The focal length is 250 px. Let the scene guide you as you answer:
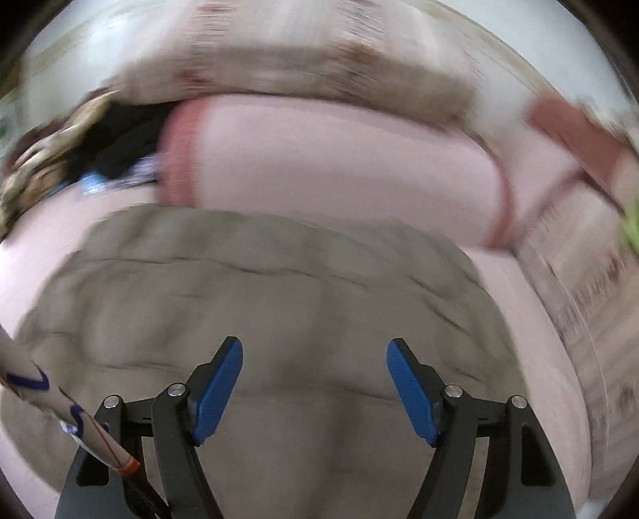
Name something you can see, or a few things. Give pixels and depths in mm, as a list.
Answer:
- jacket [280,300]: 169 mm

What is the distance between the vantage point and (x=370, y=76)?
321 millimetres

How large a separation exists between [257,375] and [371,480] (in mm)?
91

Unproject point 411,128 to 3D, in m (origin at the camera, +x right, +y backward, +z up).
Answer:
(0.188, -0.395, 0.290)

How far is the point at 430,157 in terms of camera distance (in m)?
0.397

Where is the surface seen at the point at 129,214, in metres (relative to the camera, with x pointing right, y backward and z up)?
(-0.197, -0.201, 0.065)

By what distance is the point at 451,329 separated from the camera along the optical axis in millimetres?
177

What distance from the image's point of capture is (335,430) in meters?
0.117

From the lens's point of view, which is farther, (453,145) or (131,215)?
(453,145)

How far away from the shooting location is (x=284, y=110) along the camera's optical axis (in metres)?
0.355

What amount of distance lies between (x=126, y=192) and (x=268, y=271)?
435mm

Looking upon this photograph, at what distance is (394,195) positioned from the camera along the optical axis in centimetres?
41.4

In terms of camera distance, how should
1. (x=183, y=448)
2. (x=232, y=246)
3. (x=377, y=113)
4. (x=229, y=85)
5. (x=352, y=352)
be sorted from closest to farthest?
(x=183, y=448) → (x=352, y=352) → (x=232, y=246) → (x=229, y=85) → (x=377, y=113)

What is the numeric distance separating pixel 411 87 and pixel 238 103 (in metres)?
0.317

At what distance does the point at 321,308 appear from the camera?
17.0 centimetres

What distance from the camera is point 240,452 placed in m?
0.100

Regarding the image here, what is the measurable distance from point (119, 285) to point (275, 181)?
0.300 metres

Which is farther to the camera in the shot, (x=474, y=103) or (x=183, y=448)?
(x=474, y=103)
